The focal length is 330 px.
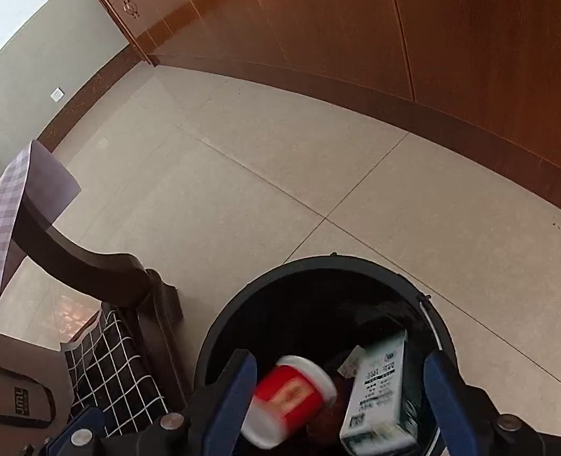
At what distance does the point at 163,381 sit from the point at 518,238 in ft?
2.139

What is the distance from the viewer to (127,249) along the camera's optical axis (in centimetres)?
90.1

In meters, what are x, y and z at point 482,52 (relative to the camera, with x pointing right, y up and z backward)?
(0.269, 0.265, -0.360)

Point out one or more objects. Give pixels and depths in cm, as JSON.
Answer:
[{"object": "black round trash bin", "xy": [212, 346], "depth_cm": 31.2}, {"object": "black checked cushion", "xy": [120, 373], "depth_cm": 50.5}]

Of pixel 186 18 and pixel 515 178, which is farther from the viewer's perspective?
pixel 186 18

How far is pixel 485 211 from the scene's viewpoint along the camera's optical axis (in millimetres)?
508

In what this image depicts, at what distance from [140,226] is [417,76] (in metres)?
0.817

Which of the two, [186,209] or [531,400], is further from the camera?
[186,209]

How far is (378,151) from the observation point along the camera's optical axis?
68.3 centimetres

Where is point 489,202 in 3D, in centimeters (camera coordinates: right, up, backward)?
(37.3, 5.6, -51.3)

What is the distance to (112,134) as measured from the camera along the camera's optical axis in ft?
5.016

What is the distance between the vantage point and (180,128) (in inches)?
45.00

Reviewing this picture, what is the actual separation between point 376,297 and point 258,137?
67.7 cm

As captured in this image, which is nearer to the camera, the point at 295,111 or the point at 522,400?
the point at 522,400

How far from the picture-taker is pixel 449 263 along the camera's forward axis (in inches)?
19.34

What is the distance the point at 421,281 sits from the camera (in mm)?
497

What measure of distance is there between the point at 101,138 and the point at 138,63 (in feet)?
3.420

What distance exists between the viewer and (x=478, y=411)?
6.4 centimetres
